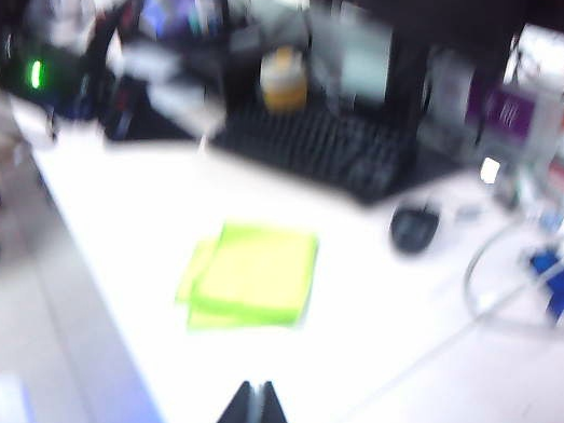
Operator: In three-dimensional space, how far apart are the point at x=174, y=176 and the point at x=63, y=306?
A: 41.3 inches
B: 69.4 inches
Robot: A
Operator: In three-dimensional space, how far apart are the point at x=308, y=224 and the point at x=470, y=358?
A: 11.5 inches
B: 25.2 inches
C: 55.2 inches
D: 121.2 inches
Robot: A
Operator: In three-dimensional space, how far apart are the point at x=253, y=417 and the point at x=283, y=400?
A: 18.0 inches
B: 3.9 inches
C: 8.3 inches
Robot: A
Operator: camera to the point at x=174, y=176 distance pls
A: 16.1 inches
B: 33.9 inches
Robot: B
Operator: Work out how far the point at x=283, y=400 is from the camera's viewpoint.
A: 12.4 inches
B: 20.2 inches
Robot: B
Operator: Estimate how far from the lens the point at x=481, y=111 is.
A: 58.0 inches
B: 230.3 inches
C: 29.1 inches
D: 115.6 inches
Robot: C
